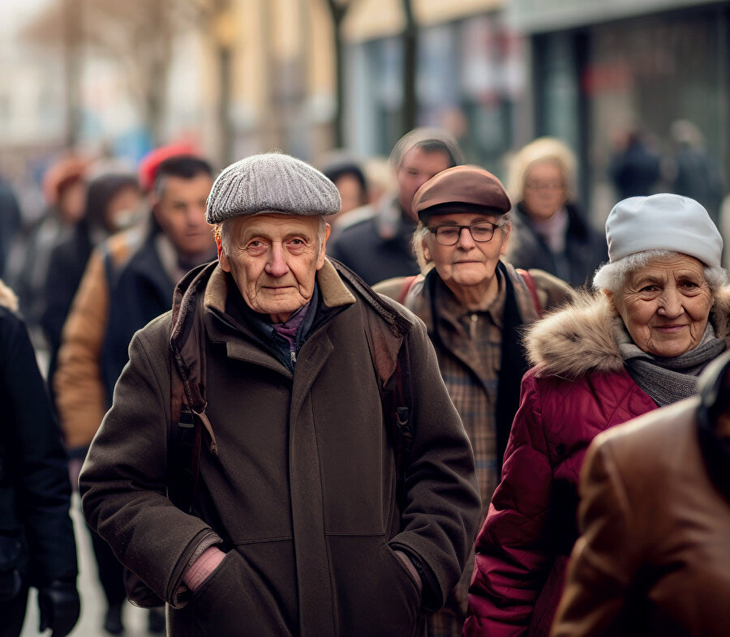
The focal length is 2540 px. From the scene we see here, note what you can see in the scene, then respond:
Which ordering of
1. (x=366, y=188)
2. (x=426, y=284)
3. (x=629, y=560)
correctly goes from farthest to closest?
(x=366, y=188), (x=426, y=284), (x=629, y=560)

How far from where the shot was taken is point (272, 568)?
6.42 meters

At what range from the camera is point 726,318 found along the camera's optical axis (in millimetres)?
6934

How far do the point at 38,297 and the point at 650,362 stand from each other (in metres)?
19.6

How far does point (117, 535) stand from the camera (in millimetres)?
6587

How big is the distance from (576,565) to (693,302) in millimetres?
2374

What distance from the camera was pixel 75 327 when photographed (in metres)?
13.1

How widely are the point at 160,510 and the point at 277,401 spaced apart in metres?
0.42

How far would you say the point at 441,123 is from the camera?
49.6m

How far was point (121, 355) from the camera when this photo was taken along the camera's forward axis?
12024 mm

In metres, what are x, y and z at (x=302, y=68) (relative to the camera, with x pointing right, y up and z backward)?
(-1.38, 5.56, -56.50)

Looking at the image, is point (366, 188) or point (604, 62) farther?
point (604, 62)

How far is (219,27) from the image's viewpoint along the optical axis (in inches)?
2933

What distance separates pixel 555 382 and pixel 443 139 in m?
5.55

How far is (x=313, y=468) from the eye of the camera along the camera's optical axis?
651 centimetres

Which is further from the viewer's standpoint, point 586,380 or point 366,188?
point 366,188

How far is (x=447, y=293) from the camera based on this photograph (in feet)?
30.4

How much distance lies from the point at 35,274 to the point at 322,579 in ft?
67.0

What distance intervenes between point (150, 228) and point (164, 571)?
628cm

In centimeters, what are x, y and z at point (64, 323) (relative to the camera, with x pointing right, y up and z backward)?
(-191, -3, -1613)

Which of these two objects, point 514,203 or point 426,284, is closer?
point 426,284

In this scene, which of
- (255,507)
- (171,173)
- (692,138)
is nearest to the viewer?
(255,507)

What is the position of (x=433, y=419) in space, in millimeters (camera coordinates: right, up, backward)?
(188, -277, -6983)
